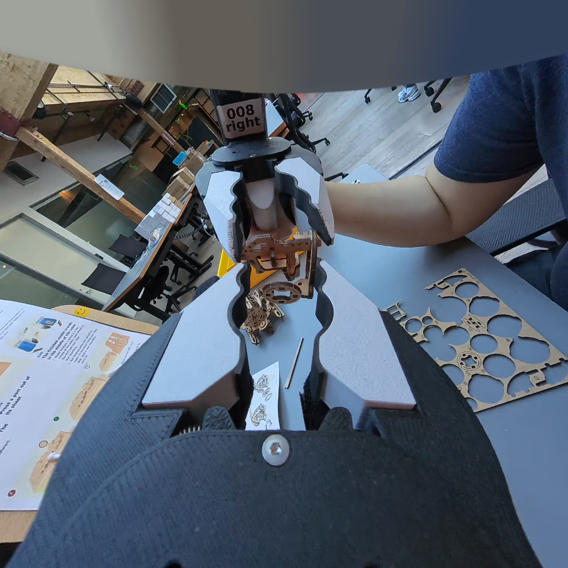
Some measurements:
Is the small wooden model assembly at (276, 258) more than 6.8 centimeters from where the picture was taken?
yes
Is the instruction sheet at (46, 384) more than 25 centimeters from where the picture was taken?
yes
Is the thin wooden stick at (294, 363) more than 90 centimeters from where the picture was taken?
no
